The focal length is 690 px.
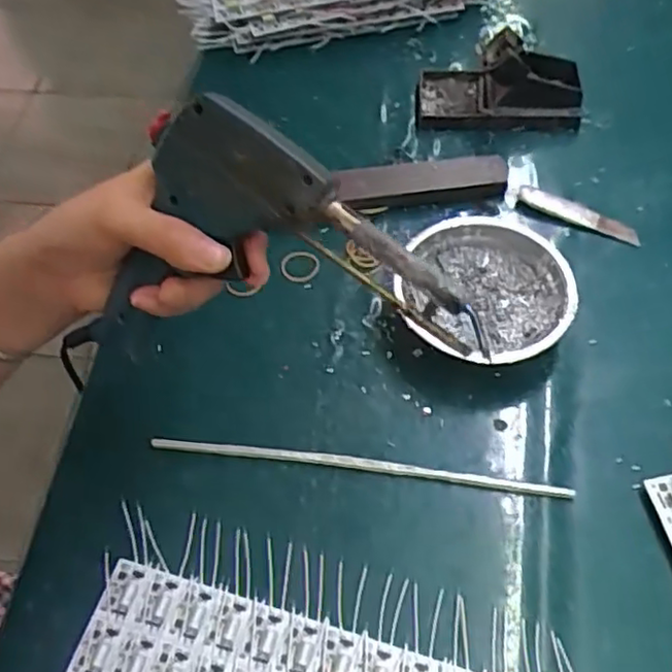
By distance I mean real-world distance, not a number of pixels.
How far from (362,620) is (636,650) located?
0.160 m

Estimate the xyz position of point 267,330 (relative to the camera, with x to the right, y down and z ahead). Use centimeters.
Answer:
(-5.2, -0.4, 51.9)

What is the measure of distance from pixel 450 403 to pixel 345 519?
0.115m

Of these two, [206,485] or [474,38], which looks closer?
[206,485]

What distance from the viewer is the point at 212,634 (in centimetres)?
40.3

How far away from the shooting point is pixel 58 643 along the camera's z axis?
1.322 feet

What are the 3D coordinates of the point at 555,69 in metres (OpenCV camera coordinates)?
(0.197, -0.240, 0.616)

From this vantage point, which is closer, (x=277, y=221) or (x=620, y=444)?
(x=277, y=221)

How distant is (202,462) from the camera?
1.507ft

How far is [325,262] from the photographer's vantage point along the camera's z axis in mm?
546

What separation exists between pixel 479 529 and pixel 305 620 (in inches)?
4.78

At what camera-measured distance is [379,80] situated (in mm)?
665

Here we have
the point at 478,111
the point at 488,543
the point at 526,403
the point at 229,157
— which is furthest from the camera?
the point at 478,111

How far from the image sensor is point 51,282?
360 mm

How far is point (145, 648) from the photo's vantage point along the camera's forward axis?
400 mm

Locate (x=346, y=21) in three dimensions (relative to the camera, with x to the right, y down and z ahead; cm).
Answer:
(1.1, -31.4, 68.3)

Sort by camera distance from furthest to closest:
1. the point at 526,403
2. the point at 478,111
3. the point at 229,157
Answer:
the point at 478,111, the point at 526,403, the point at 229,157

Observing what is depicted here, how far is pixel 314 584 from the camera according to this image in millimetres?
417

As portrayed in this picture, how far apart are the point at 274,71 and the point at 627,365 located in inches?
17.41

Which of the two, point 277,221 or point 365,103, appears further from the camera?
point 365,103

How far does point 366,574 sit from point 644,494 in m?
0.188

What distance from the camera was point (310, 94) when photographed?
697 millimetres

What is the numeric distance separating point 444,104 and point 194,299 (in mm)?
387
